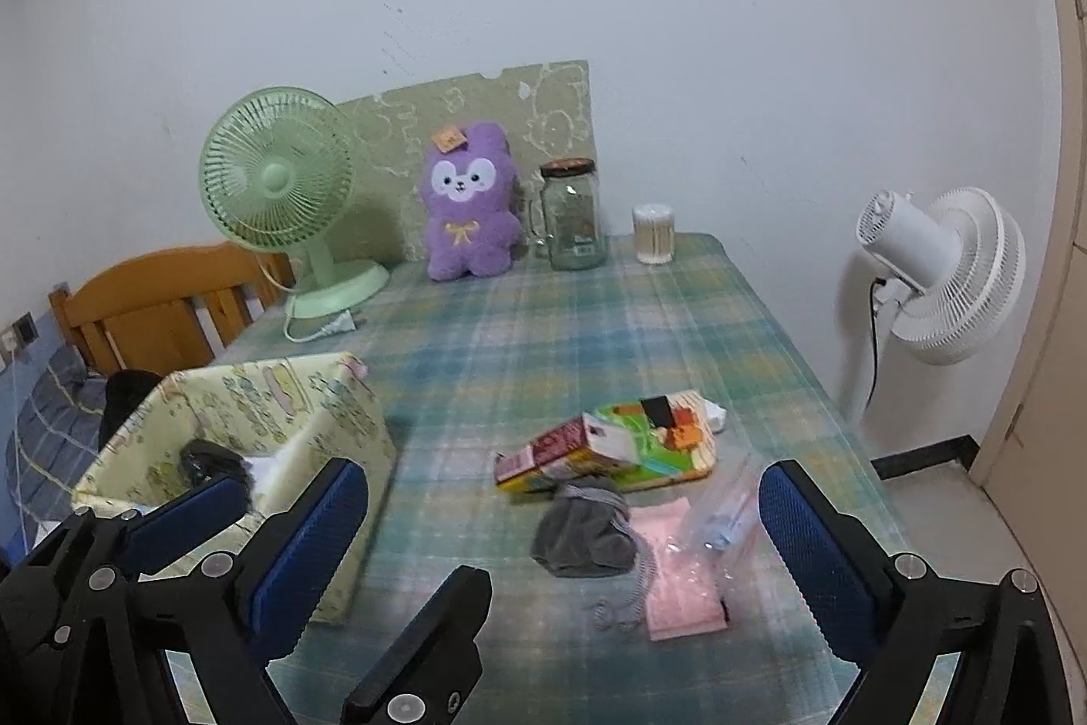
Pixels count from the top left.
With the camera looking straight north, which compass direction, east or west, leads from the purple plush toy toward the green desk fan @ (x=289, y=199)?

west

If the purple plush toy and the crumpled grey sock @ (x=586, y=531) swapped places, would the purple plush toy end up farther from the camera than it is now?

no

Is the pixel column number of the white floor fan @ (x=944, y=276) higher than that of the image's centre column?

yes

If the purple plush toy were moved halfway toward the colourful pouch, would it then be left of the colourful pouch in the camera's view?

yes

